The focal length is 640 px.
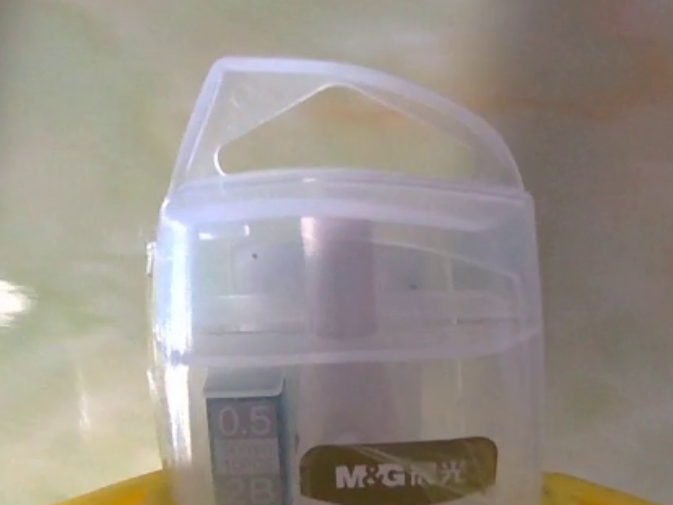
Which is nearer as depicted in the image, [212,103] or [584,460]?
[212,103]

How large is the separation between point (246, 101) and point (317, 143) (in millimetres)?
12

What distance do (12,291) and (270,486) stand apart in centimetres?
5.0

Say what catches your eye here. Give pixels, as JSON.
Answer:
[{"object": "clear plastic pencil-lead case", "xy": [350, 364]}]

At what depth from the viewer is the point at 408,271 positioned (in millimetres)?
71

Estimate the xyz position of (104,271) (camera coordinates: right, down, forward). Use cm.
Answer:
(-3.4, 0.3, 9.4)

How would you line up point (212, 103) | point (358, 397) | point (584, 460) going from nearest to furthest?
point (358, 397)
point (212, 103)
point (584, 460)

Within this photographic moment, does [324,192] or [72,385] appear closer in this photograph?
[324,192]

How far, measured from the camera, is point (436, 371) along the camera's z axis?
7.1 centimetres

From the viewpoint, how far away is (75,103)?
8.7 centimetres

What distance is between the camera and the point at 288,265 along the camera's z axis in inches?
2.79

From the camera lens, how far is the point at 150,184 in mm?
92

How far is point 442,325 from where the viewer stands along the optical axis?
0.07 meters

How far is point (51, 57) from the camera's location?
0.279 ft

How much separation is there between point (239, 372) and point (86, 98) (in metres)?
0.04

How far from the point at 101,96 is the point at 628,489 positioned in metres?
0.12

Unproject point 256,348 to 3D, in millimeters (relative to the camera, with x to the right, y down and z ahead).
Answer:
(-9, 11, 71)

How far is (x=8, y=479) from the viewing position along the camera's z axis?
0.10 m
